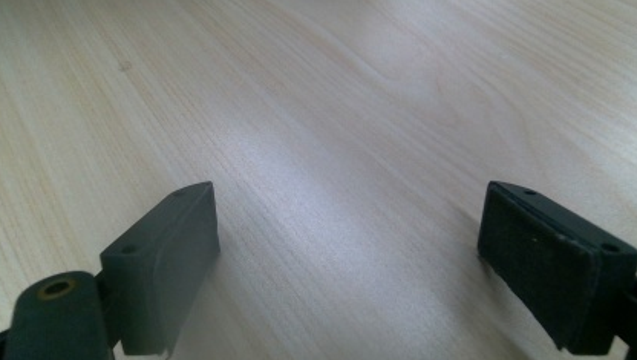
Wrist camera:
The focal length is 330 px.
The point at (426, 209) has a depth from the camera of 110mm.
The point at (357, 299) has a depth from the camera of 97mm.
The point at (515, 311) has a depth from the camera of 94mm.
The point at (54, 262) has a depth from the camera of 103mm.
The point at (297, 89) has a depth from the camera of 135mm.
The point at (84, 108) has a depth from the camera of 132mm.
